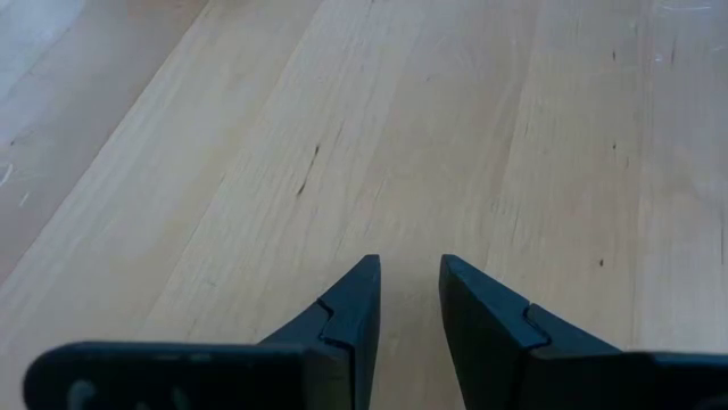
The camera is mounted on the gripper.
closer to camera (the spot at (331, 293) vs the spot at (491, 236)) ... The spot at (331, 293)
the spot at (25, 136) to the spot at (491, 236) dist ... 16.8 cm
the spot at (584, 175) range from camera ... 13.1 cm
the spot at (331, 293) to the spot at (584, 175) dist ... 10.4 cm
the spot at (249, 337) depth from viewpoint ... 10.6 cm
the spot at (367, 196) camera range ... 12.6 cm
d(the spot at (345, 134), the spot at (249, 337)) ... 7.5 cm
